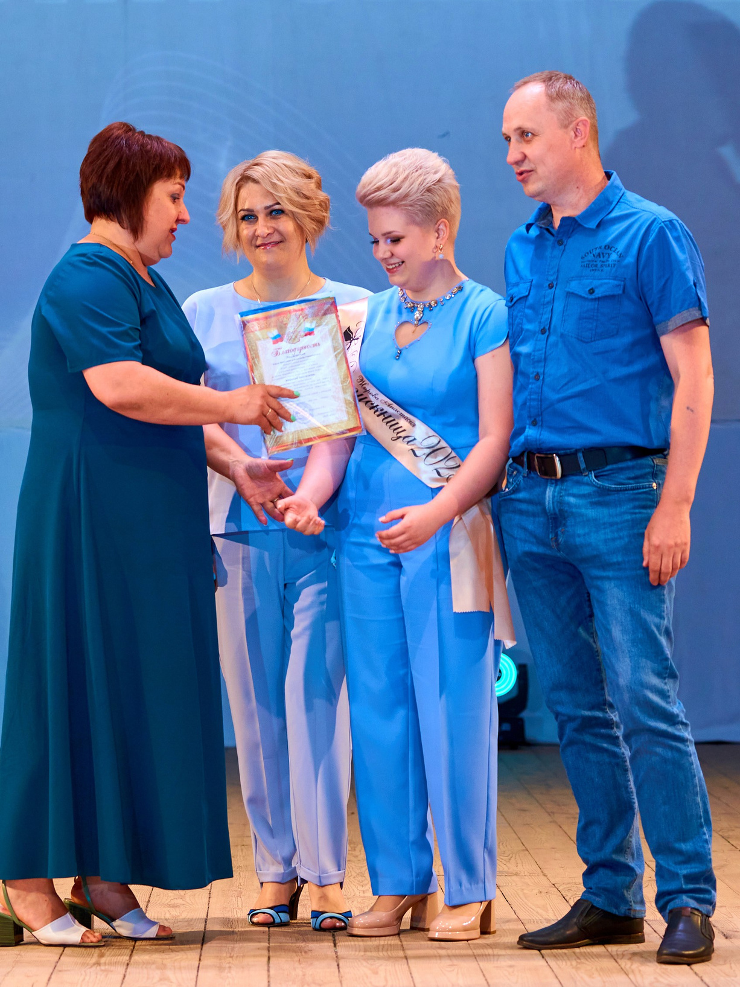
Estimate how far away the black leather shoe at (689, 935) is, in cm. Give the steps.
Edge pixels: (657, 950), (714, 950)
Actual size parallel to the image plane ≈ 11.6 cm
Size in pixels = 714 − 657 = 57 px
Focal length ≈ 3220 px
Distance = focal length × actual size / size in pixels = 3220 × 11.6 / 57 = 655.3 cm
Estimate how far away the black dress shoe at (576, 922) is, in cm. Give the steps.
Edge pixels: (518, 937), (644, 927)
Actual size parallel to the image plane ≈ 26.5 cm
Size in pixels = √((644 − 518)² + (937 − 927)²) = 126 px
Distance = focal length × actual size / size in pixels = 3220 × 26.5 / 126 = 677.2 cm
